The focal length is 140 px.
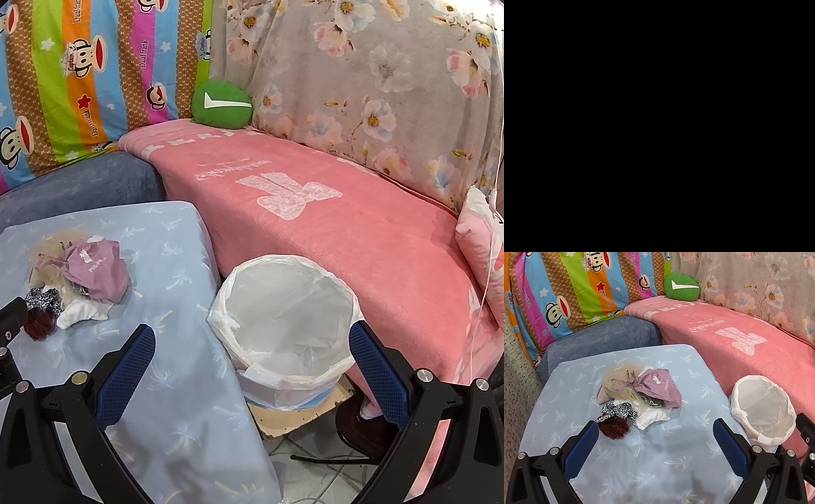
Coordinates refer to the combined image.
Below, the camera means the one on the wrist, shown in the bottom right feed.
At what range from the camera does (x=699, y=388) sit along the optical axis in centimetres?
40.6

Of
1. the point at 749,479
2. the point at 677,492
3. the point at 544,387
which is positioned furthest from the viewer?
the point at 544,387

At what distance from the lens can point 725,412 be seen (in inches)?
13.07

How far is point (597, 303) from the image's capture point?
0.84m

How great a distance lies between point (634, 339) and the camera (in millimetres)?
802

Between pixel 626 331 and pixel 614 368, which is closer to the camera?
pixel 614 368

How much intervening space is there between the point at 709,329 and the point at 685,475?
2.034 feet

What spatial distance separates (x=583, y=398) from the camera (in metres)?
0.39

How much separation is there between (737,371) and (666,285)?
1.09m

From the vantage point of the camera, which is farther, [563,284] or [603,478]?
[563,284]

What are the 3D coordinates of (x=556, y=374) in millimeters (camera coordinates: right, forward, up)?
(-462, 504, 18)

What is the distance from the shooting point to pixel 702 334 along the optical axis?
591 millimetres

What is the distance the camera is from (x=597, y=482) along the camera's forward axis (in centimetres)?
21.0

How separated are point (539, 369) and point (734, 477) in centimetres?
116.4

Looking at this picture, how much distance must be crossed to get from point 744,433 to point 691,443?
0.457 ft

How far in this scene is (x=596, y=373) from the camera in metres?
0.48

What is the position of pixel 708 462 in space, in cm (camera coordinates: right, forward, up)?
(10.2, 24.1, -17.7)

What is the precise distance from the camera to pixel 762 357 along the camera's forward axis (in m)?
0.45

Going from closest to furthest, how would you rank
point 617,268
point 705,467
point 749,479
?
point 749,479 → point 705,467 → point 617,268

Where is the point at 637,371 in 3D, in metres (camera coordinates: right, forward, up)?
(-0.060, 0.384, 0.017)

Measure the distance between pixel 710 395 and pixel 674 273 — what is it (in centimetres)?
127.6

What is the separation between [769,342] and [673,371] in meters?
0.55

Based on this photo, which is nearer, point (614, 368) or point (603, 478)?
point (603, 478)
